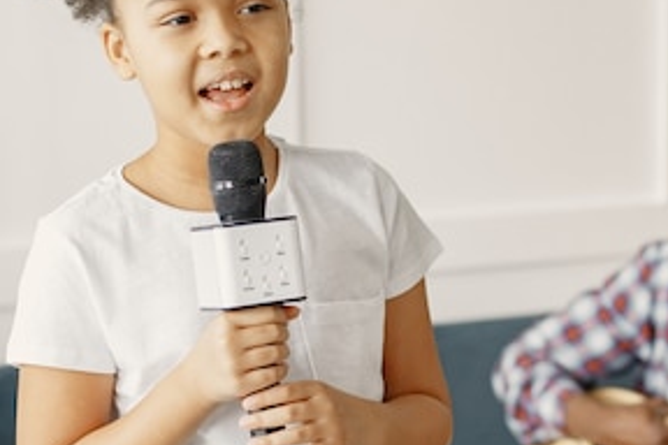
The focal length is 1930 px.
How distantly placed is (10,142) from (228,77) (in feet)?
5.99

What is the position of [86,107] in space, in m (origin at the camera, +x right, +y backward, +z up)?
(-0.40, -3.17, 0.19)

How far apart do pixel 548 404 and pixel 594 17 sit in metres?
0.99

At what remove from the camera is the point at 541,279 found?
3573mm

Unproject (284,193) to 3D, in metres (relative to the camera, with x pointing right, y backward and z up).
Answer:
(-0.04, -1.46, 0.02)

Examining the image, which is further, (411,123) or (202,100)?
(411,123)

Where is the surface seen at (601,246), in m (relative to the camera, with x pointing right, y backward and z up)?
(0.50, -3.61, -0.05)

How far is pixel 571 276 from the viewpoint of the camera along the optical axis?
360cm

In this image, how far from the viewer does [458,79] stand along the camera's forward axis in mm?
3479

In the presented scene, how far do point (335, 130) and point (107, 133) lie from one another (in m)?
0.41

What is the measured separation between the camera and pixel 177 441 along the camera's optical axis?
1326 millimetres

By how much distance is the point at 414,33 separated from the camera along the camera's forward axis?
3432mm

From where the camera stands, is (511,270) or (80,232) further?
(511,270)

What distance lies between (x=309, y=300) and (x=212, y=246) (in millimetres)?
164

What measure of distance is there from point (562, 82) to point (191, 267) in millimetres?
2262

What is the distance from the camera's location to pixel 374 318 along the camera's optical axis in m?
1.46

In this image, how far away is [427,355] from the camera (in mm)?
1522

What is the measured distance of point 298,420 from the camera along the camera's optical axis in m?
1.31

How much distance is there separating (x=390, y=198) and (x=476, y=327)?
188cm

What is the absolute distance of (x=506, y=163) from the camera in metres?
3.54

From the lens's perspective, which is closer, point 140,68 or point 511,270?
point 140,68
